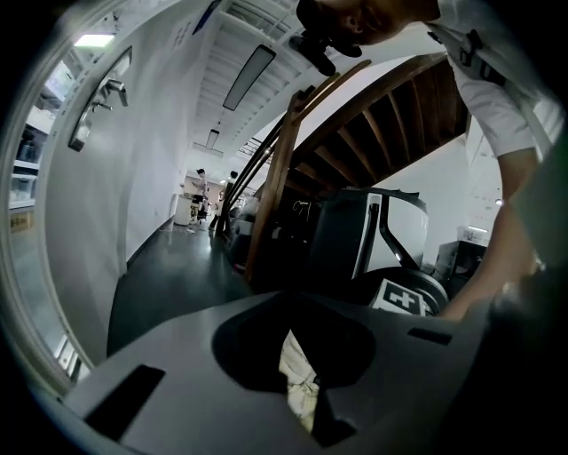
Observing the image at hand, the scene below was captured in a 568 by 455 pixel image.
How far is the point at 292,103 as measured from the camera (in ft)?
4.10

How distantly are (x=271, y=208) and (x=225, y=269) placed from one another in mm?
937

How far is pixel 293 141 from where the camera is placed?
4.172 feet

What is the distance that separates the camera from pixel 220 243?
2.43 meters

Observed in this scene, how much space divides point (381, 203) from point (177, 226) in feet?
12.35

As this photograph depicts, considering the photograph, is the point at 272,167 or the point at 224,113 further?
the point at 224,113

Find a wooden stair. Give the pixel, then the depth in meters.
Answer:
(355, 115), 0.804 meters

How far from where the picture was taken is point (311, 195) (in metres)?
1.88

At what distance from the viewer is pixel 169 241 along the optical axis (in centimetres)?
169.5

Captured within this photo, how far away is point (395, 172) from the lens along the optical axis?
4.946ft

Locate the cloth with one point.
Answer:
[300,391]

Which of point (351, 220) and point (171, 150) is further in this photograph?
point (171, 150)

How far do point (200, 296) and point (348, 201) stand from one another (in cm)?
127.0

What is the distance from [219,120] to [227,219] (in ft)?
7.29

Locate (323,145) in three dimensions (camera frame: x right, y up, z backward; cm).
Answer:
(37.5, 82.0, -120.2)

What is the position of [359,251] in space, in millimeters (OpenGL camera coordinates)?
(379, -132, -632)

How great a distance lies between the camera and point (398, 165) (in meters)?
1.45

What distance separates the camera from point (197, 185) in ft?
11.26

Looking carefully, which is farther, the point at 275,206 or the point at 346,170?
the point at 346,170
